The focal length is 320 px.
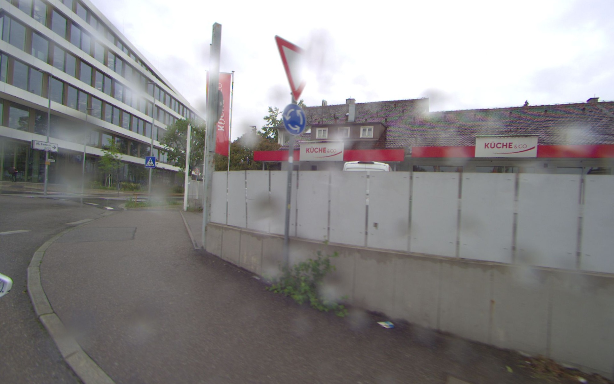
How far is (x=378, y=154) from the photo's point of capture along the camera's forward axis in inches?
681

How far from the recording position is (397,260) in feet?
12.0

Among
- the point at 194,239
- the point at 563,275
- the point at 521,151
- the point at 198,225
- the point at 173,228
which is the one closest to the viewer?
the point at 563,275

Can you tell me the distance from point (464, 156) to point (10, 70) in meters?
47.3

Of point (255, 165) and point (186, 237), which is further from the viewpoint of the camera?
point (255, 165)

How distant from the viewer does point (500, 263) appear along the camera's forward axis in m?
3.27

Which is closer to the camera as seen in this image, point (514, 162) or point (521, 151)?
point (521, 151)

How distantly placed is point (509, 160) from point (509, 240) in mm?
17954

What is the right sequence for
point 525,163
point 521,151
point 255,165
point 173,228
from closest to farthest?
point 173,228
point 521,151
point 525,163
point 255,165

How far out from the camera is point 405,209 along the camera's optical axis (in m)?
3.69

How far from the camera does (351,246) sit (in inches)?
157

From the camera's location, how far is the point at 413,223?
3.64 meters

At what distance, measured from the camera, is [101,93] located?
50.0 meters

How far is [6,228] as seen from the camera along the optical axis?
732 centimetres

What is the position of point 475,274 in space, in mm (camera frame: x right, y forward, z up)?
(1756, 3323, -745)

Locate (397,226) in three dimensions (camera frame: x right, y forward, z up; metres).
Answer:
(1.05, 3.74, -0.30)

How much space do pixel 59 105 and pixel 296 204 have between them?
51489mm

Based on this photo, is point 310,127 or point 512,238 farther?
point 310,127

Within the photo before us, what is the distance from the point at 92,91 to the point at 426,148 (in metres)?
51.3

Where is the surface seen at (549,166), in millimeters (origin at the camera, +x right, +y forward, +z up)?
(13530, 17723, 1839)

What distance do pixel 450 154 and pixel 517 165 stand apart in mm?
4226

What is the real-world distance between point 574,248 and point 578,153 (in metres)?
16.6

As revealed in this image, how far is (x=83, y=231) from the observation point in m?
7.52
